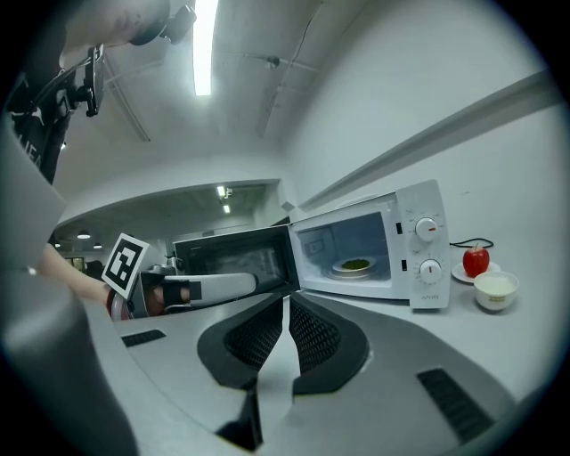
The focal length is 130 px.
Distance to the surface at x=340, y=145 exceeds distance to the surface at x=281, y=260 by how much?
About 0.88 m.

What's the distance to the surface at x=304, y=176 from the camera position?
About 2.09 m.

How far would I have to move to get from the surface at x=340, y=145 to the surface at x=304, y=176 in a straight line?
About 0.84 m.

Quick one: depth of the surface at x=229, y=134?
About 2.26 m.

